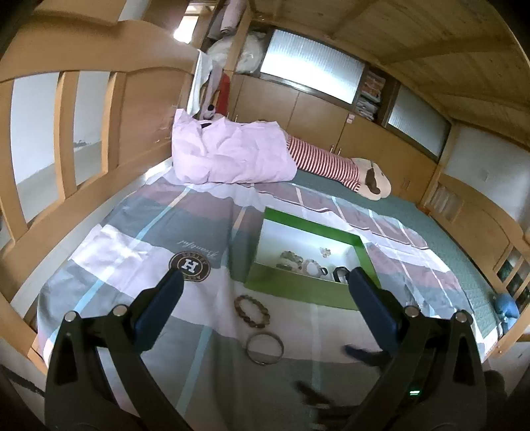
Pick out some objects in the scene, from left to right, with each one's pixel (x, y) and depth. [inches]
- white towel: [204, 65]; 25.9 in
- white plastic bag: [252, 54]; 41.3 in
- brown beaded bracelet: [265, 321]; 12.1 in
- red striped plush pillow: [308, 157]; 46.1 in
- green and white box: [323, 249]; 21.0 in
- black bracelet: [346, 272]; 17.7 in

